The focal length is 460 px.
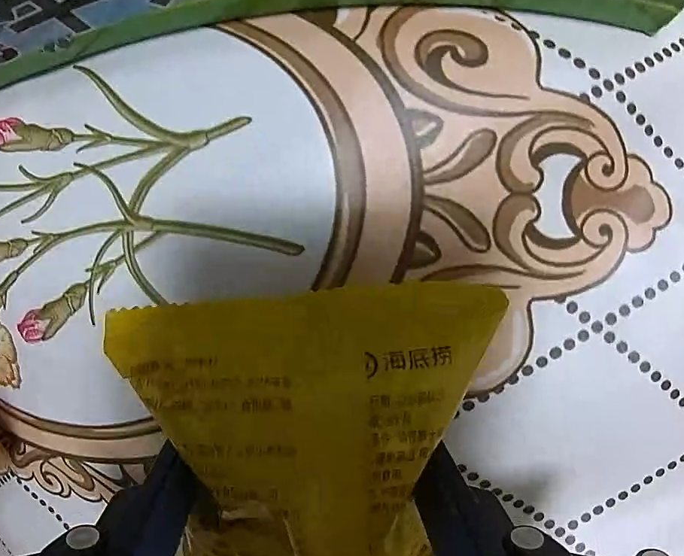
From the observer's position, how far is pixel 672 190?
4.15 inches

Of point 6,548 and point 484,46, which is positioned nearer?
point 484,46

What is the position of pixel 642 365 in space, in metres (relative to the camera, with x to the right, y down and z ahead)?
(0.085, 0.022, 0.109)

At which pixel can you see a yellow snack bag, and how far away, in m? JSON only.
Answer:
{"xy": [307, 419], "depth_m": 0.084}

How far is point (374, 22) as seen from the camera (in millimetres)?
116

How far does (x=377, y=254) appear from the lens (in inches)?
4.53

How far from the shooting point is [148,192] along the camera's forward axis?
0.395 ft

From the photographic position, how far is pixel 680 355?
10.6cm

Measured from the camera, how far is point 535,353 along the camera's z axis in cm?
11.4

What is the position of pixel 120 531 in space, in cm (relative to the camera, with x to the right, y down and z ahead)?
(-4.1, 4.7, 7.0)

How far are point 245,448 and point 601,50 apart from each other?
14.0cm

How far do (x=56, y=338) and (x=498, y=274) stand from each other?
13.3 cm

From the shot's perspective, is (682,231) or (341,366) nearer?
(341,366)

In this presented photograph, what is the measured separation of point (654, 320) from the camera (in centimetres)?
10.8

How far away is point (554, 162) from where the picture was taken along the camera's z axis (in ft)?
0.365

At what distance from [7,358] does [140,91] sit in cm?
10.2

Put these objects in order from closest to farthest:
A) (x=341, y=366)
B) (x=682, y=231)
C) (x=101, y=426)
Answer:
(x=341, y=366) → (x=682, y=231) → (x=101, y=426)

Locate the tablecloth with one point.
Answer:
(683,118)

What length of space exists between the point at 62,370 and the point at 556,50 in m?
0.179
